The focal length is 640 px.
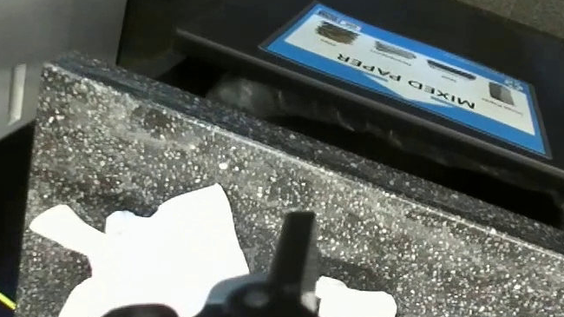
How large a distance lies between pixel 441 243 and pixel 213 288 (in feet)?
0.50

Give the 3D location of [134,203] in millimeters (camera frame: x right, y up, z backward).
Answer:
(-99, -31, -453)

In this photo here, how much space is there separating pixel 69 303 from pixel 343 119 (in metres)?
0.27

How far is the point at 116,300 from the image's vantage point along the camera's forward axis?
1.457 feet

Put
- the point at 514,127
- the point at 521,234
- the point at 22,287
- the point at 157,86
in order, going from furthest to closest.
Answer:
the point at 514,127 > the point at 22,287 > the point at 157,86 > the point at 521,234

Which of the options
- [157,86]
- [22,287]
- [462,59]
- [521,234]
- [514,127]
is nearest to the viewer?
[521,234]

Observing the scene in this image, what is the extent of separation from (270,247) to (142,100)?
12.7 centimetres

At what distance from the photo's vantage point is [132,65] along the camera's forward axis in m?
1.39

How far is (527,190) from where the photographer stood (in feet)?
1.84

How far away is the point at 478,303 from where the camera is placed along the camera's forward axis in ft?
1.36

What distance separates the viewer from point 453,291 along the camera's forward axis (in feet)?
1.36

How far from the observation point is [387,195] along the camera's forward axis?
39.9cm

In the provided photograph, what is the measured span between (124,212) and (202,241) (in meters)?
0.06

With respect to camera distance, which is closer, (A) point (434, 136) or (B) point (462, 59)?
(A) point (434, 136)

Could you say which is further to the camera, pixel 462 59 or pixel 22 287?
pixel 462 59

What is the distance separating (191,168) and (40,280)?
0.16 metres

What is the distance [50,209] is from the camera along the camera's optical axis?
47.1cm

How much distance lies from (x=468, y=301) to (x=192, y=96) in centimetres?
23.0

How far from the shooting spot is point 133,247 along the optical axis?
0.43 metres

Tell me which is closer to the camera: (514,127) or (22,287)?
(22,287)

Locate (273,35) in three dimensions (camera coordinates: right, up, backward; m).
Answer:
(-0.007, 0.123, -0.642)

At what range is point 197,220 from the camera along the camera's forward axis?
428mm

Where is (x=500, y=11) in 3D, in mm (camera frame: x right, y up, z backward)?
(404, 273, -1137)
